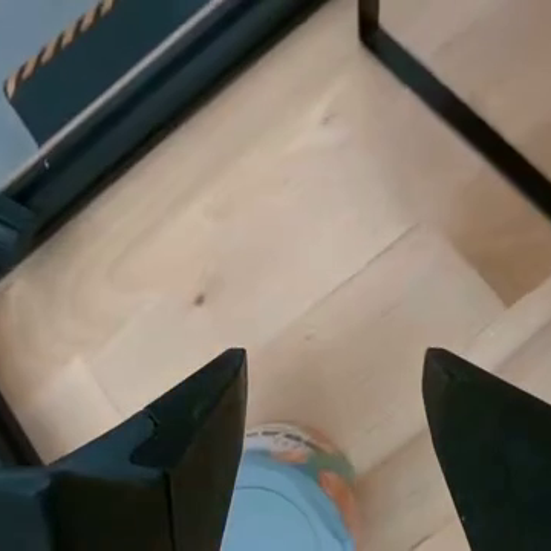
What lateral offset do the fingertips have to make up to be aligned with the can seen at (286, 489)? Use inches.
Left: 0.4 inches
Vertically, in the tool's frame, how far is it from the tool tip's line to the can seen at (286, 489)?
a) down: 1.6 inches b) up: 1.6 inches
a
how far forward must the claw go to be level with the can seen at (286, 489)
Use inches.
0.3 inches
